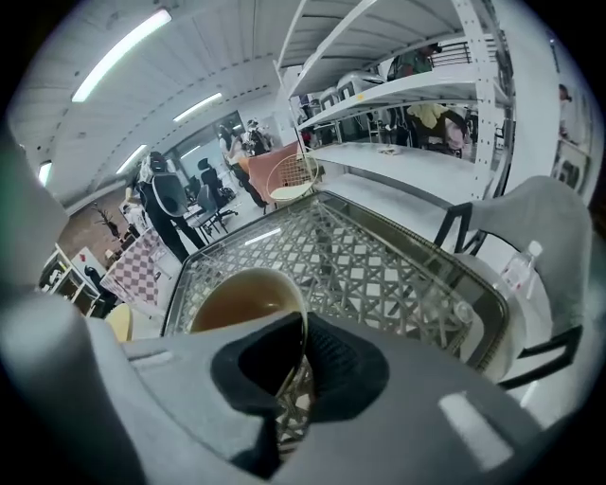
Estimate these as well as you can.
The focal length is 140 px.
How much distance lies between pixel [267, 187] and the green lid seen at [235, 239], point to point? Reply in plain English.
I can't see the green lid here.

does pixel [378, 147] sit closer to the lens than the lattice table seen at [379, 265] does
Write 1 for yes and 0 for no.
0

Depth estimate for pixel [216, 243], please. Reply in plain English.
47.7cm.

